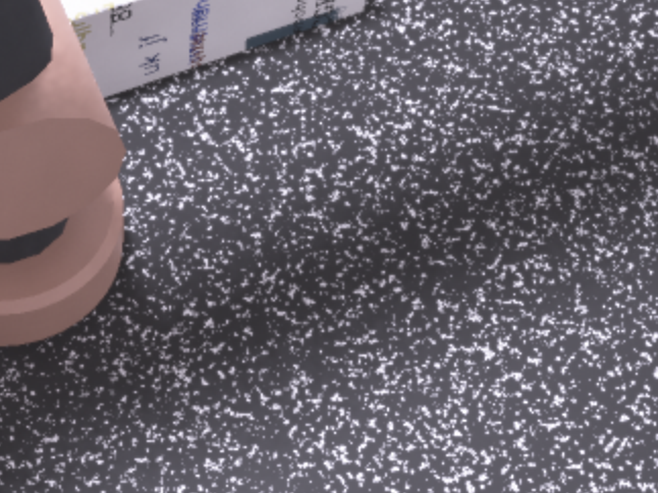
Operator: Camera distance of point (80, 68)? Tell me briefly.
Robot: Maybe 0.722m.
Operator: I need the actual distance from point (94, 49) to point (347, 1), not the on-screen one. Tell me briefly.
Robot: Approximately 0.124m.
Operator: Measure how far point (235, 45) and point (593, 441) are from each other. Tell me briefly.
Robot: Roughly 0.237m in a straight line.
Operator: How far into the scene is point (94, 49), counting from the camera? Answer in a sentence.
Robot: I'd say 0.844m.
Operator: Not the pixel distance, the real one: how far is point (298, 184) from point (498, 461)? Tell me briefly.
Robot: Around 0.151m.
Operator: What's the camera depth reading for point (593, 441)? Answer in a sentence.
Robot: It's 0.820m away.
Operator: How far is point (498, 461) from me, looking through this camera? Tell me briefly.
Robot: Somewhere near 0.811m.
